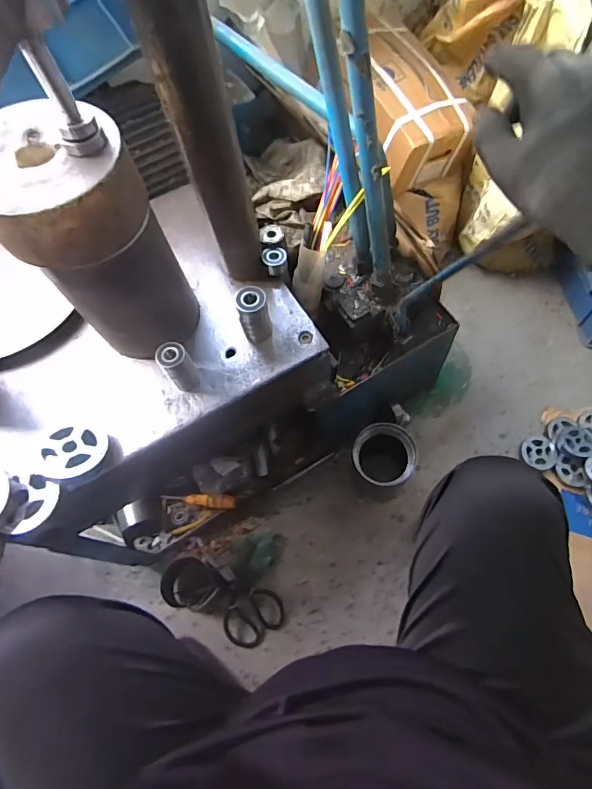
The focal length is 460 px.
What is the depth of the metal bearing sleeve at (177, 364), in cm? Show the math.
Opposite edges: (163, 344), (195, 391)
Actual size ≈ 7.1 cm
Apparent size = sqrt((195 - 163)^2 + (391 - 344)^2) = 57 px
Distance from the camera = focal length * actual size / apparent size = 460 * 7.1 / 57 = 57.3 cm
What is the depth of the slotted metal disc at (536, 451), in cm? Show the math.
Opposite edges: (519, 454), (557, 454)
Actual size ≈ 8.4 cm
Apparent size = 557 - 519 = 38 px
Distance from the camera = focal length * actual size / apparent size = 460 * 8.4 / 38 = 101.7 cm
